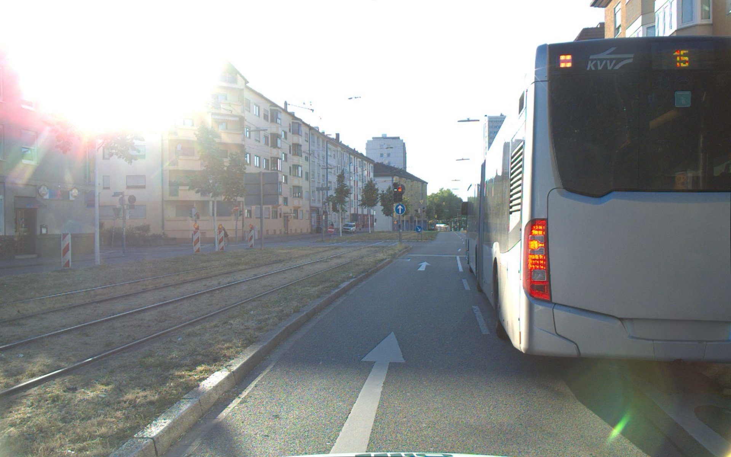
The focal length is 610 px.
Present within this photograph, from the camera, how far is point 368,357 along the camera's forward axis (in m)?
7.14

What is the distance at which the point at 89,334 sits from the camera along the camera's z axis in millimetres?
8509

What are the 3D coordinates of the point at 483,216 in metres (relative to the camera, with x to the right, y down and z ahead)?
(2.28, -0.15, 12.45)

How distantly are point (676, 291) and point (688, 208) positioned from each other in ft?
2.19

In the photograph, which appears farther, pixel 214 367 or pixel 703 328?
pixel 214 367

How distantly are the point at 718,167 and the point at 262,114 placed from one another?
6964 cm

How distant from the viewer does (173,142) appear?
60.4 metres

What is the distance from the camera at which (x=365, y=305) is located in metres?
11.7

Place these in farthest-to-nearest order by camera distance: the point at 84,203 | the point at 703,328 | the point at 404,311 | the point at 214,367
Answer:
the point at 84,203 → the point at 404,311 → the point at 214,367 → the point at 703,328

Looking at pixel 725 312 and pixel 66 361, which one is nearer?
pixel 725 312

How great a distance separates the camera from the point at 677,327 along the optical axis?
5.08 metres

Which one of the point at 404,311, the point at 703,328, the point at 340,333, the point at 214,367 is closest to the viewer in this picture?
the point at 703,328

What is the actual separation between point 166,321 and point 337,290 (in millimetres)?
4089

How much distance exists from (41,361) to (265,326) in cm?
264

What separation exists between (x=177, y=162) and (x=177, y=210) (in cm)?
491

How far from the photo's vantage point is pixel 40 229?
32738mm

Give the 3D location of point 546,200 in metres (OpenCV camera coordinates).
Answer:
(1.49, -0.20, 5.22)

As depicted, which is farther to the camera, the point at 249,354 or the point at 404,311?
the point at 404,311

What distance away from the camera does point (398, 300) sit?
12.4m

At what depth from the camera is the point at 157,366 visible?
623 cm

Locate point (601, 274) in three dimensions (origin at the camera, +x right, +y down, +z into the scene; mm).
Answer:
(1932, 401, 5169)

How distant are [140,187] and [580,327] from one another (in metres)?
60.3

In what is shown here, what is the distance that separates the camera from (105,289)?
48.7ft
